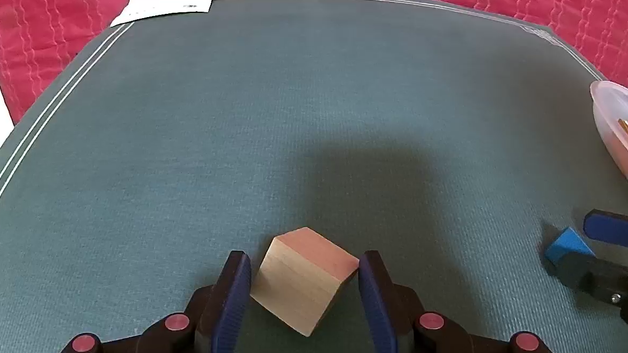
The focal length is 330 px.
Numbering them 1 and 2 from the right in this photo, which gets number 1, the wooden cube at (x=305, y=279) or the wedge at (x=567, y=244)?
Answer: the wedge
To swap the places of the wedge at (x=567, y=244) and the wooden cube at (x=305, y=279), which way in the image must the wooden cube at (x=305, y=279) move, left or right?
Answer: right
